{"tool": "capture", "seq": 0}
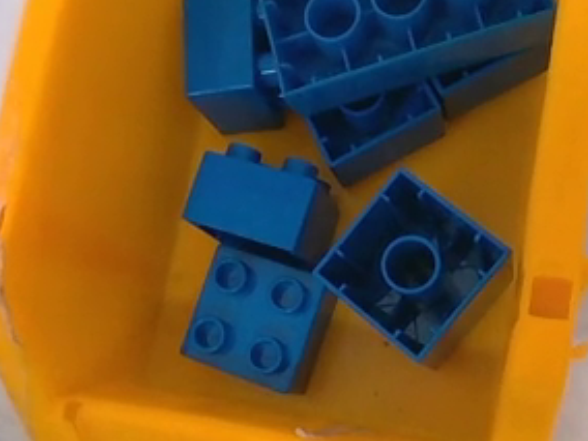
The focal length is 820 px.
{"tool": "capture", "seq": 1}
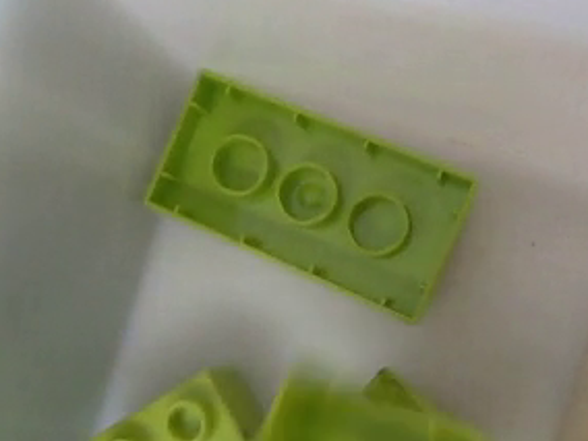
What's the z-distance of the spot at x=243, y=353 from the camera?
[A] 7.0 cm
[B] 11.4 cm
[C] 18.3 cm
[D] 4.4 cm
C
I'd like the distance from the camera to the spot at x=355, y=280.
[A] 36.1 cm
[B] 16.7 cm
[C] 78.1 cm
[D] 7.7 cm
B
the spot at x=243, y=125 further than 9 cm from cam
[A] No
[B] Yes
B
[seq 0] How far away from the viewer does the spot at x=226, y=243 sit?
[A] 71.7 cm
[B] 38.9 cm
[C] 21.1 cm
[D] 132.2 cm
C
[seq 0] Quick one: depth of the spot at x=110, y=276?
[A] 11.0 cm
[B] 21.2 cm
B
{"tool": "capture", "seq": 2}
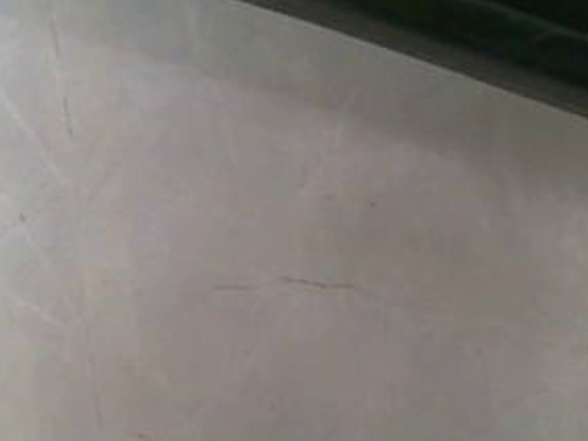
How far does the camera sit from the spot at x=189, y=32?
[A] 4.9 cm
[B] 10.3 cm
B
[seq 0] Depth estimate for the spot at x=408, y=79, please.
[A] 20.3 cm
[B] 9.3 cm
A
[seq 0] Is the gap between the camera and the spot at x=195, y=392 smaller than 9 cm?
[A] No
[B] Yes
A
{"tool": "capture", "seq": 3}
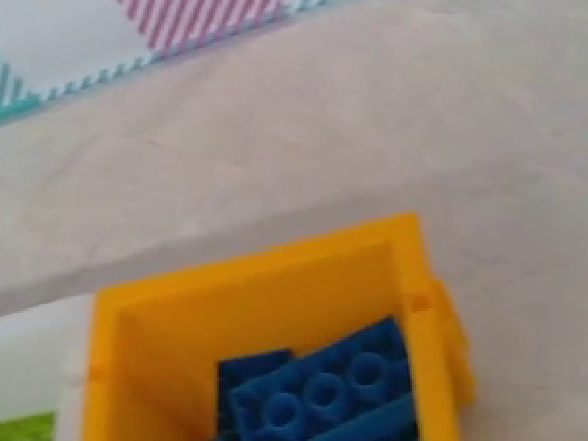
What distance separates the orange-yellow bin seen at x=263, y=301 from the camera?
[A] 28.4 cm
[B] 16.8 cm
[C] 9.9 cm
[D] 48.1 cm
A
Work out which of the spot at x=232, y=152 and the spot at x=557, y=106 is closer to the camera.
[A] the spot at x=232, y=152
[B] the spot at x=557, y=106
B
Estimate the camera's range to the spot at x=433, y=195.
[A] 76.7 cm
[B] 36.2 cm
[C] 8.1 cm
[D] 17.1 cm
B
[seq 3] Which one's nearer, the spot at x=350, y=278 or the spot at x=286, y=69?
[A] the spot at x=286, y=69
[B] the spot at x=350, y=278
B
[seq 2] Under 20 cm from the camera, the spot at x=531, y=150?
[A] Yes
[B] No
A
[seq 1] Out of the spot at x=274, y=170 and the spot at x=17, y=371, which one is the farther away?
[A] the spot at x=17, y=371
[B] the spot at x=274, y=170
B
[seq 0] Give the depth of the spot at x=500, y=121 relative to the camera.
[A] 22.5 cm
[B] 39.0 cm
A
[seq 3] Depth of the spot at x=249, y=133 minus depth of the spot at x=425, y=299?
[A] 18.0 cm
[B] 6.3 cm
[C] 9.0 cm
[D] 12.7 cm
A
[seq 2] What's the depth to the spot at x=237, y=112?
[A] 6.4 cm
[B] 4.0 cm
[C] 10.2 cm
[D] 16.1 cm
C
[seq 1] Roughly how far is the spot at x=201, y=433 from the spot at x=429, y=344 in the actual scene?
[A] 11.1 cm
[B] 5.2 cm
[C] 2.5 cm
B
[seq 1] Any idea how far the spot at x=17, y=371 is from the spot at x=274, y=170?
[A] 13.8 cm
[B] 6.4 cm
B
